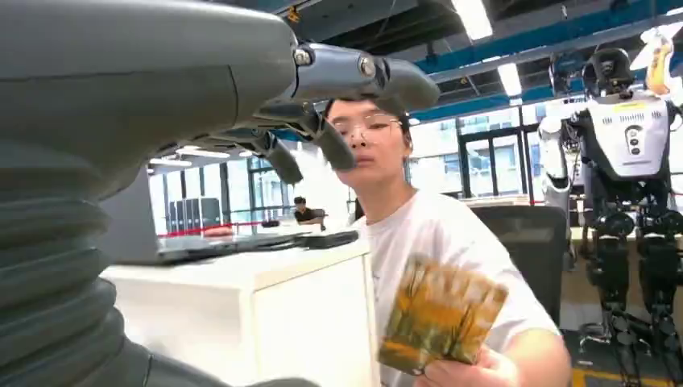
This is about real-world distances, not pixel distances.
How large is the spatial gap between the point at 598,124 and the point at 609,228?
47.7cm

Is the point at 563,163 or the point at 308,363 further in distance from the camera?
the point at 563,163

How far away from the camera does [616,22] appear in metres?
3.03

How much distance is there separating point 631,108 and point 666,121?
133 millimetres

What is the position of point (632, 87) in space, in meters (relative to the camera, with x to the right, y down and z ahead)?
(1.225, -0.462, 1.461)

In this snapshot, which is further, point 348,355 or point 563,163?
point 563,163

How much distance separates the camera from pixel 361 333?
418 mm

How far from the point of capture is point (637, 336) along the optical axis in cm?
160.7

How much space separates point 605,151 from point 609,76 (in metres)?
0.36

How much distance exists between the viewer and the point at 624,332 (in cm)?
160.1

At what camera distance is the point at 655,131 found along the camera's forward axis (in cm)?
138.5

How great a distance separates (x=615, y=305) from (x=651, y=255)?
29.0cm

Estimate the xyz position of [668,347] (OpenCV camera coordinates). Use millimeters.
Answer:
(1439, 684, 1533)

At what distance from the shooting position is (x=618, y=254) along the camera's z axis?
5.127 ft

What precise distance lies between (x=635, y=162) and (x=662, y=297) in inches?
25.39

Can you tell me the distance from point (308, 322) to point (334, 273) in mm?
62

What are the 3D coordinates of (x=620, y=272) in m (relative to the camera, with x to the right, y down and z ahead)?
(1.266, 0.356, 1.577)

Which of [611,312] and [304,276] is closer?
[304,276]

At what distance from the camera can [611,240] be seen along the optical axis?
1.57 metres

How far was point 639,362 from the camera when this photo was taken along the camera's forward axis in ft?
5.20

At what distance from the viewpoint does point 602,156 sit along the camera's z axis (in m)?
1.48
